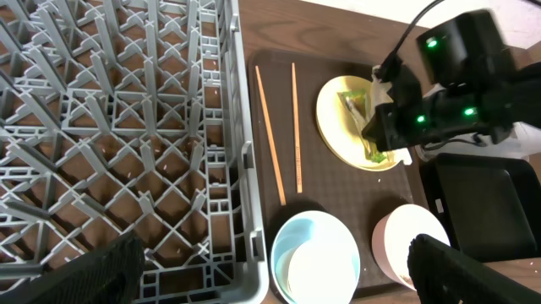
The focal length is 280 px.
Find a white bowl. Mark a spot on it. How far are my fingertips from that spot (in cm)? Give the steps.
Where the fingertips would meet: pixel (269, 249), depth ≈ 9.5 cm
White bowl: pixel (410, 220), depth ≈ 40.5 cm
Ahead = object depth - fingertip depth = 40.5 - 9.5 = 31.0 cm
Right of the fingertips ≈ 20.5 cm
Down from the fingertips ≈ 6.8 cm
Straight-line distance = √(ahead² + right² + down²) = √(31.0² + 20.5² + 6.8²) = 37.8 cm
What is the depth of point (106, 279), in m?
0.077
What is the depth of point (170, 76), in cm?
38.7
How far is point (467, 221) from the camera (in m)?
0.498
